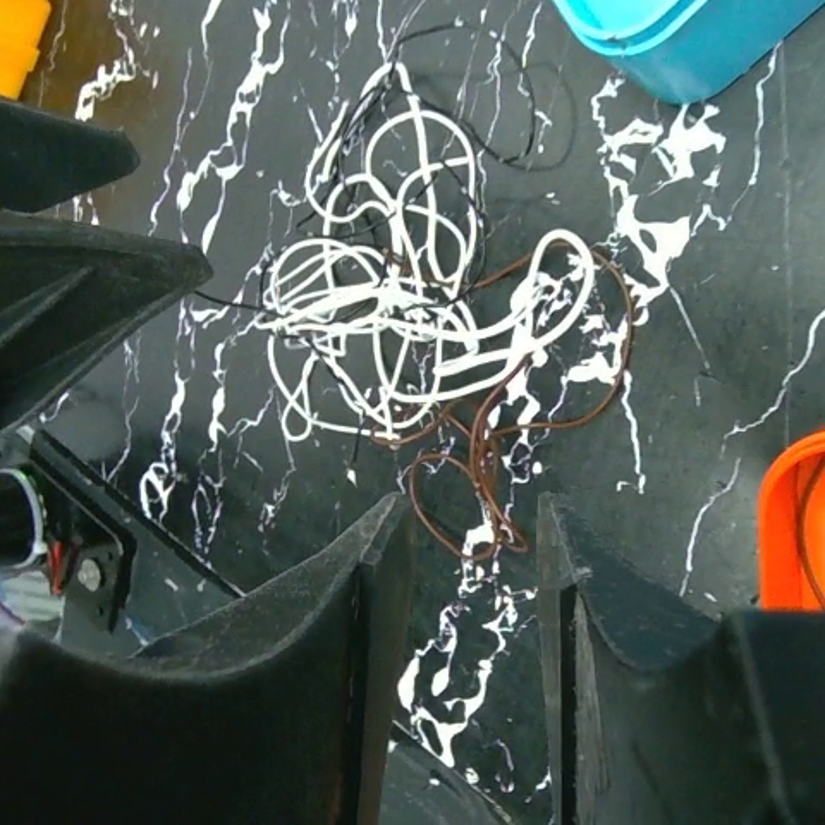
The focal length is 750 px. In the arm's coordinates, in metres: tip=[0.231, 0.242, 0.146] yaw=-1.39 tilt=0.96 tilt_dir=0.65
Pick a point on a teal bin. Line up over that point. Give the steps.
Teal bin: at (683, 43)
Going straight down, the gripper lands at: (686, 451)
Offset right in the image ≈ 0.015 m
Offset up in the image ≈ 0.118 m
Image right, in the arm's axes = (cos(yaw), sin(yaw)) = (cos(-1.39), sin(-1.39)) = (0.180, -0.984)
Image up, in the arm's axes = (-sin(yaw), cos(yaw)) = (0.984, 0.180)
Move = offset right · image right + offset up · image up = 0.015 · (0.180, -0.984) + 0.118 · (0.984, 0.180) = (0.119, 0.006) m
Goal = tip + move = (0.231, 0.242) + (0.119, 0.006) = (0.350, 0.248) m
Length of the move = √(0.119² + 0.006²) = 0.119 m
Lined up before the move (within 0.02 m)? 0.119 ≥ 0.02, so no
